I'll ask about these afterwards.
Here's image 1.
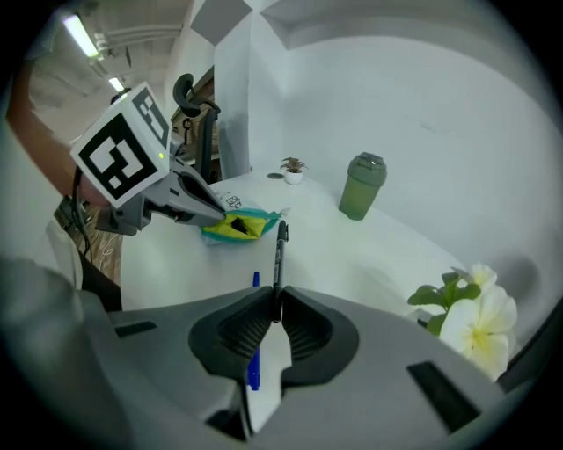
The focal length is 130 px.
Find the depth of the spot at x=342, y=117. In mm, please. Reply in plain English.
Roughly 377 mm from the viewpoint.

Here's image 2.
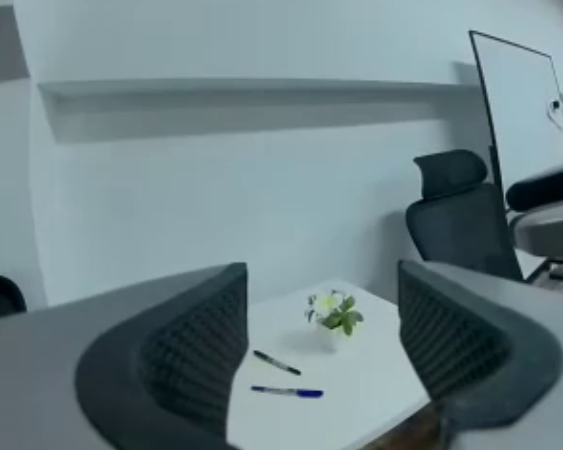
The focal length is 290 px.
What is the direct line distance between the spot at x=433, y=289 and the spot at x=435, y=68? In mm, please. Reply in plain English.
1414 mm

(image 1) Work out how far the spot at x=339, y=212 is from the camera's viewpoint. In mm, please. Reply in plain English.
Somewhere near 332 mm.

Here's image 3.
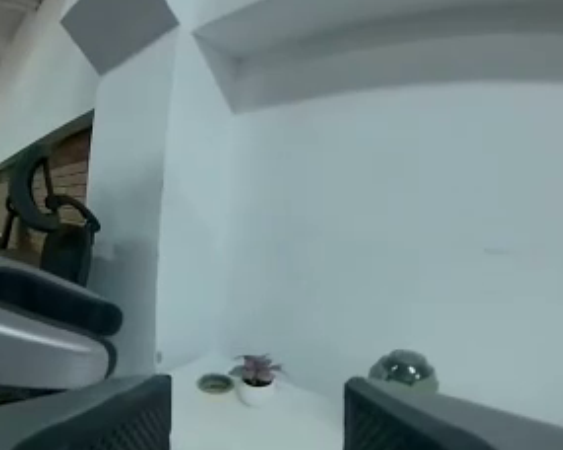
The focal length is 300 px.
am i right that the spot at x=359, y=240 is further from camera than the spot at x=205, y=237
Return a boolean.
False

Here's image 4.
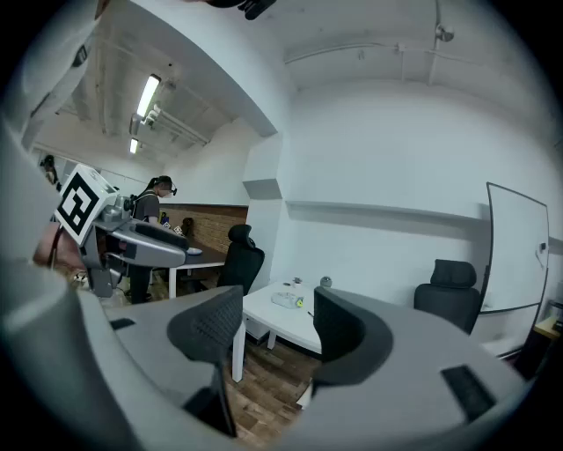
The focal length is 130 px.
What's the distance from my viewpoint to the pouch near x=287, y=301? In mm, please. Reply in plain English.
Close to 689 mm.

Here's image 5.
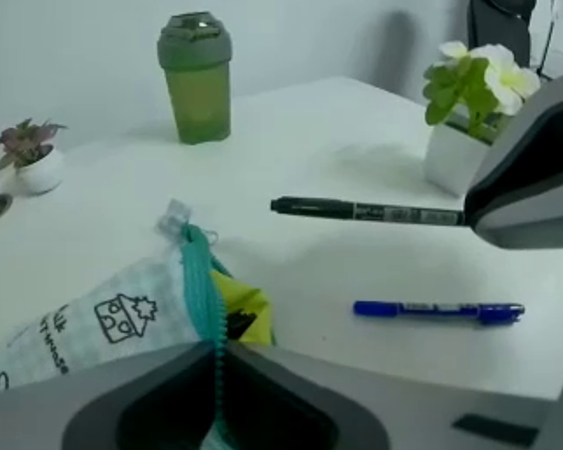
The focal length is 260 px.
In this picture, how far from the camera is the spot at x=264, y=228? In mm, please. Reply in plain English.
Maybe 221 mm.

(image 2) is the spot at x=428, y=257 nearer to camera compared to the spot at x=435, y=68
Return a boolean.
True

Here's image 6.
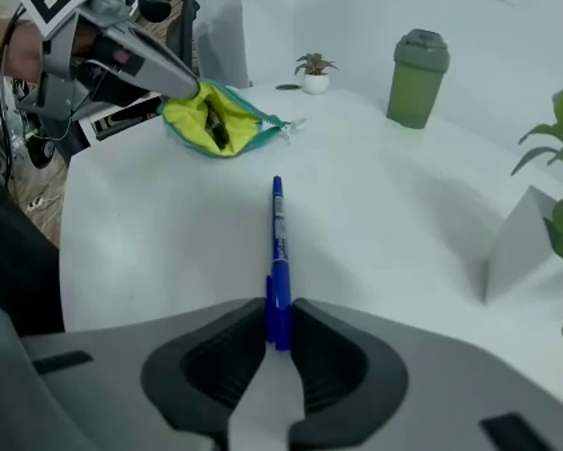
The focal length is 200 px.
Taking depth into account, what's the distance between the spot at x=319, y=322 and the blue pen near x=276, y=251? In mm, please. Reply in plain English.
It comes to 55 mm.

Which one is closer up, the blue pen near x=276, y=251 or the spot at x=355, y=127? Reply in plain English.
I'd say the blue pen near x=276, y=251.

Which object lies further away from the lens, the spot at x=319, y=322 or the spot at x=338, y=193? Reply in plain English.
the spot at x=338, y=193

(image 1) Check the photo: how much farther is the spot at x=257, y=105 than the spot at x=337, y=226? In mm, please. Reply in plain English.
156 mm farther.

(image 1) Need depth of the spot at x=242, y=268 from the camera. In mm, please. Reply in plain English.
Roughly 193 mm from the viewpoint.

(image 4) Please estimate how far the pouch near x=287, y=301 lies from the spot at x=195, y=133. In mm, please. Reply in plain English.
Approximately 3121 mm.

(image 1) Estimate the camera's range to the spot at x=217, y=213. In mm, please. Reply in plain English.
It's 185 mm away.

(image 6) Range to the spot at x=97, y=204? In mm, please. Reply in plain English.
Its depth is about 182 mm.

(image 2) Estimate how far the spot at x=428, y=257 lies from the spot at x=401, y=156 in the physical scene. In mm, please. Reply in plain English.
Roughly 543 mm in a straight line.

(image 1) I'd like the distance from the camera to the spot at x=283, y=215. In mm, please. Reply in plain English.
304 mm, roughly.

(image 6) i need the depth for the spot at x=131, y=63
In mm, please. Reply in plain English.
Estimated at 111 mm.

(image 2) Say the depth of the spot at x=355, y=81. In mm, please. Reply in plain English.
The spot at x=355, y=81 sits about 957 mm away.

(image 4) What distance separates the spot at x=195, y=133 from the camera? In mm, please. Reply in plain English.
It's roughly 2063 mm from the lens.

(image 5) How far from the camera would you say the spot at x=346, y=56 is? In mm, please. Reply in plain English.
Maybe 653 mm.

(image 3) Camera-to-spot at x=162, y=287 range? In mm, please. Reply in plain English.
It's 578 mm away.

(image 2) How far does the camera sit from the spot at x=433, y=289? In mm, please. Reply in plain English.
81 mm.

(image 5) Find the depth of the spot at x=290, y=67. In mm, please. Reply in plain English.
566 mm.

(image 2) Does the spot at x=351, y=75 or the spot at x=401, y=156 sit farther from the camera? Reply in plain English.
The more distant is the spot at x=401, y=156.

